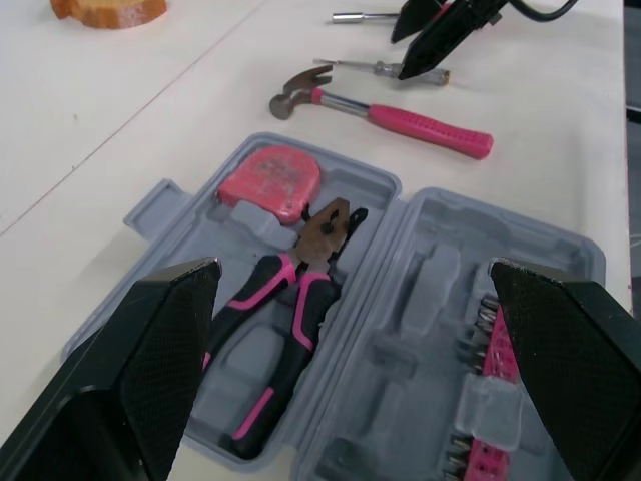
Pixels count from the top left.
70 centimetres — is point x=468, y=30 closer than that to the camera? Yes
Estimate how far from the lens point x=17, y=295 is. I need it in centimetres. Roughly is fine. Around 23 centimetres
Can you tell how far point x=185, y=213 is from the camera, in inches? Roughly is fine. Around 10 inches
